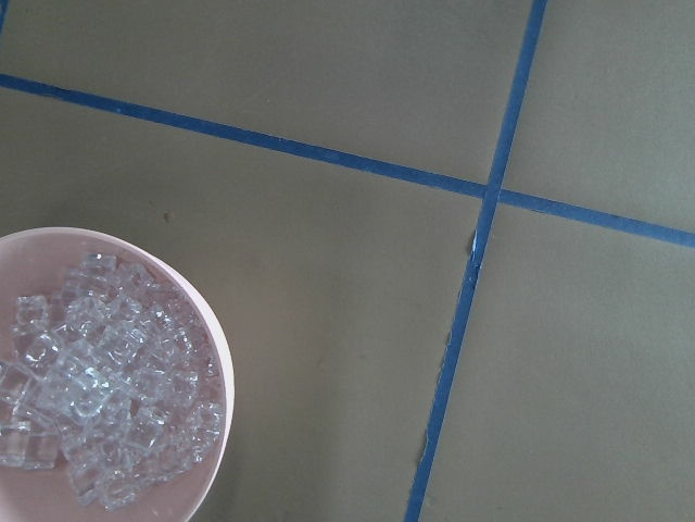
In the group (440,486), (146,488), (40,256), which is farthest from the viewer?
(440,486)

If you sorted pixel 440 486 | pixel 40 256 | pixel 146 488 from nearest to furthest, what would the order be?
pixel 40 256 < pixel 146 488 < pixel 440 486

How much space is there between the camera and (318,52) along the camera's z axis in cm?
37.6

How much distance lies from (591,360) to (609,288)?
0.053 meters

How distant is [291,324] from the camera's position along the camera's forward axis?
37.6 centimetres

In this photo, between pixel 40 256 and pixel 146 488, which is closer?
pixel 40 256

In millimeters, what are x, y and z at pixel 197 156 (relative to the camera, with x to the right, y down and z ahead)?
(-115, -78, 381)

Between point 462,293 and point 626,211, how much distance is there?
0.131 m

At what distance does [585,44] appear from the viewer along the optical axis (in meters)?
0.363

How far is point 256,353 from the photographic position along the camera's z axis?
1.238 ft

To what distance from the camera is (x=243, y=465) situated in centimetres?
37.7

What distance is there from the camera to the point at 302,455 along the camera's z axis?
37.5 cm

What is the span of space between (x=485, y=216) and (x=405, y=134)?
8.5cm

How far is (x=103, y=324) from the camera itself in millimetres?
345

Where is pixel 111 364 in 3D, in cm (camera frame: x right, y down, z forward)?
(-16.2, 7.2, 34.3)

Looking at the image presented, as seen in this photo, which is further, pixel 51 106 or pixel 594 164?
pixel 51 106

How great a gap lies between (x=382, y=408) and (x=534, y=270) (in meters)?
0.150

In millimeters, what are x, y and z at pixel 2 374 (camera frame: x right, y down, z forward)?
(-238, 79, 344)

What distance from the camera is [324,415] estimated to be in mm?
374

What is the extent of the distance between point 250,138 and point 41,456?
0.872 ft

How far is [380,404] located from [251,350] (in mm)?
104

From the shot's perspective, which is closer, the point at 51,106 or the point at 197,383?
the point at 197,383

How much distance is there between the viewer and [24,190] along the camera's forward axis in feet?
1.281
